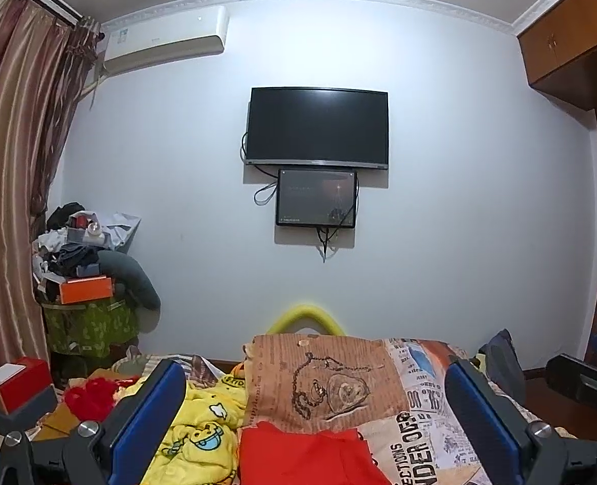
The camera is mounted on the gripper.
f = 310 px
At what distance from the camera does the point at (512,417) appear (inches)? approx. 2.8 inches
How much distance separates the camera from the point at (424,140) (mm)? approx. 1562 millimetres
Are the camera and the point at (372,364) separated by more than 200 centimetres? no
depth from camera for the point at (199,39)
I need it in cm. approx. 144.8 centimetres
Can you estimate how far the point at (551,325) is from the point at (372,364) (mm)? approx. 1729 millimetres
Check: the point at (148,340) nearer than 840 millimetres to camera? no
